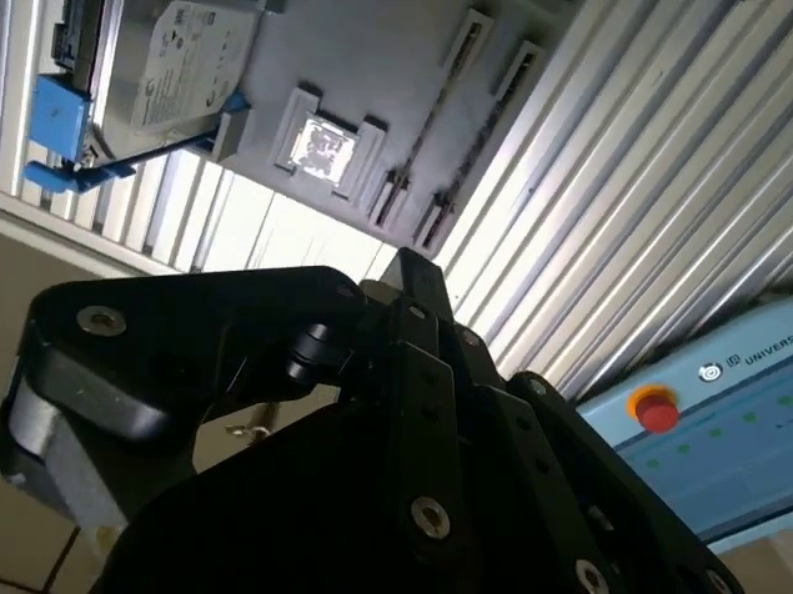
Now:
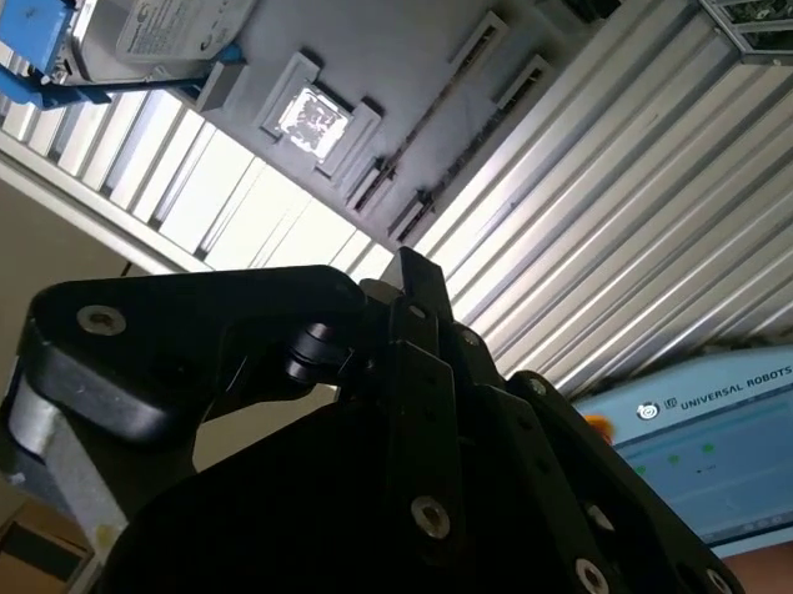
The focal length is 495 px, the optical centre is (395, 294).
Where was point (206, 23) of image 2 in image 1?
[208, 81]
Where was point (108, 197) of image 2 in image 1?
[149, 256]
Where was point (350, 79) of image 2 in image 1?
[350, 101]
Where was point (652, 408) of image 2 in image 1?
[714, 369]
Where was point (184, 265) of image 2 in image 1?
hidden
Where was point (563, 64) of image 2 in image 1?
[554, 43]
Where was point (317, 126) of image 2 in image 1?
[327, 153]
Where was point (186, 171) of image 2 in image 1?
[215, 218]
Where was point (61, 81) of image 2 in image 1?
[91, 165]
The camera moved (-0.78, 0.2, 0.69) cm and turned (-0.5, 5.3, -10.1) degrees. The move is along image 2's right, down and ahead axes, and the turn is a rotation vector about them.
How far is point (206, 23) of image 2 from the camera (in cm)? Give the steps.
In image 1: (208, 81)
Lens distortion: small
Corrected for the turn = (208, 81) rotated by (0.5, -5.3, 10.1) degrees = (196, 33)
Disparity in x = 196 - 206 = -10 px
Pixels from centre = 196 - 395 = -199 px
Depth = (focal length × move right - pixels from centre × move ahead) / disparity = (495 × (-0.78) - (-199) × 0.69) / (-10) = (-386.1 - (-137.31)) / (-10) = -248.79 / (-10) = 24.9 cm
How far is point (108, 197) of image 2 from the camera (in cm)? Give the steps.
In image 1: (149, 256)
Lens distortion: small
Corrected for the turn = (149, 256) rotated by (0.5, -5.3, 10.1) degrees = (101, 201)
Disparity in x = 101 - 108 = -7 px, too small to triangulate
Depth by eye ≈ 36.3 cm
